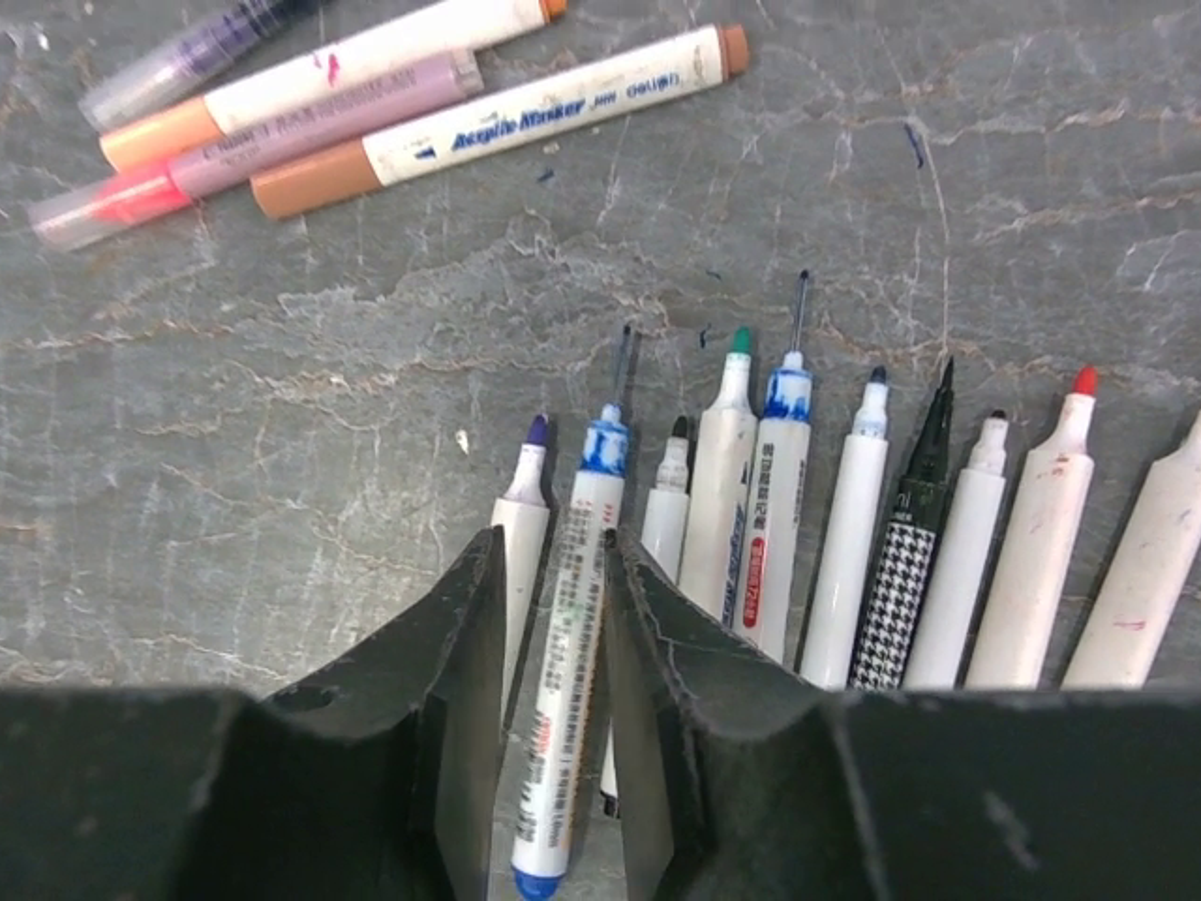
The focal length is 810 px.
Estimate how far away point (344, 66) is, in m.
0.198
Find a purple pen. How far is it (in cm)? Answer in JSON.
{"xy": [128, 89], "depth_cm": 20.8}
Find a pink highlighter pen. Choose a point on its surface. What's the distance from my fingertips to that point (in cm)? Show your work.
Where the fingertips would meet: pixel (555, 544), depth ≈ 15.0 cm
Pink highlighter pen: pixel (156, 188), depth ≈ 20.2 cm
Ahead = object depth − fingertip depth = 20.2 − 15.0 = 5.2 cm
Right of the fingertips ≈ -10.1 cm
Down from the fingertips ≈ -8.3 cm
Straight-line distance = √(ahead² + right² + down²) = √(5.2² + (-10.1)² + (-8.3)²) = 14.1 cm
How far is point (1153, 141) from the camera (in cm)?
18.0
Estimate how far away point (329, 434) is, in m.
0.198
